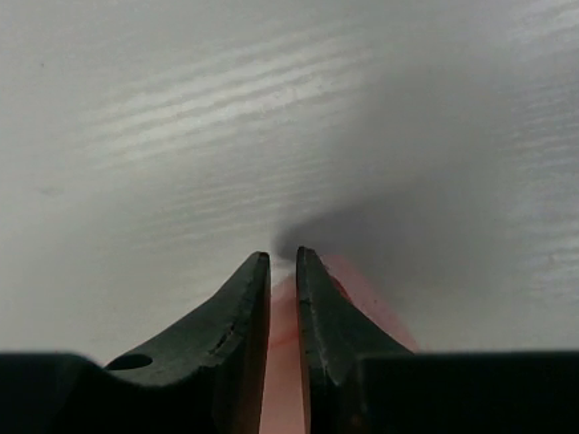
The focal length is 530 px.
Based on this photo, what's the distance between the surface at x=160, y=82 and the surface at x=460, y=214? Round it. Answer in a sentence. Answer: distance from the surface at x=160, y=82 to the surface at x=460, y=214 is roughly 9 centimeters
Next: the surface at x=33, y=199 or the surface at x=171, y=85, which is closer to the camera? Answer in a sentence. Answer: Looking at the surface at x=33, y=199 and the surface at x=171, y=85, what sits nearer the lens is the surface at x=171, y=85.
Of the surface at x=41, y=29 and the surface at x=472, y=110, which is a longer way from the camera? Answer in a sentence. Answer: Checking the surface at x=41, y=29 against the surface at x=472, y=110, the farther from the camera turns out to be the surface at x=41, y=29.
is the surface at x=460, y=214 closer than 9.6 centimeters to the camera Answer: No.
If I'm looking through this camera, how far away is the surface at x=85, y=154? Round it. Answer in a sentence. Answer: The depth of the surface at x=85, y=154 is 17 centimeters.
